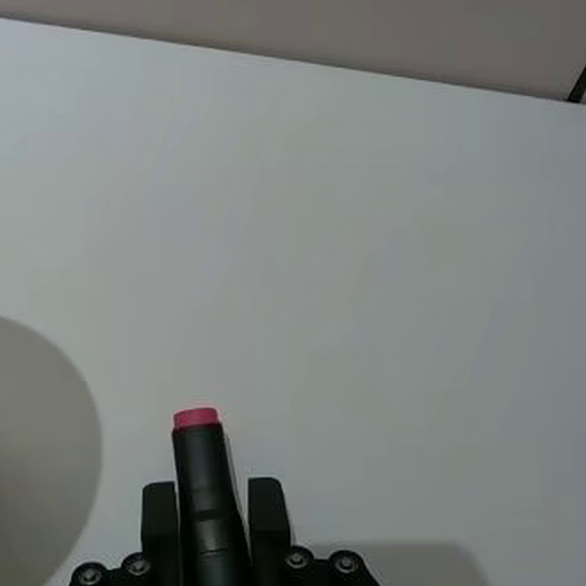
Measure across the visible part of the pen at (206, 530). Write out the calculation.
Actual size ≈ 1.3 cm
Opposite edges: (181, 534), (243, 526)
Size in pixels = √((243 - 181)² + (534 - 526)²) = 63 px
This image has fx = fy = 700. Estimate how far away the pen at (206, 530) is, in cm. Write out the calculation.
Distance = focal length × actual size / size in pixels = 700 × 1.3 / 63 = 14.4 cm
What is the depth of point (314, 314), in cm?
21.0
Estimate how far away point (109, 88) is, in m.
0.252
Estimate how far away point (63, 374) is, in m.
0.202
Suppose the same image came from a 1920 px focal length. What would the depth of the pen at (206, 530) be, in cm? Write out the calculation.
Distance = focal length × actual size / size in pixels = 1920 × 1.3 / 63 = 39.6 cm
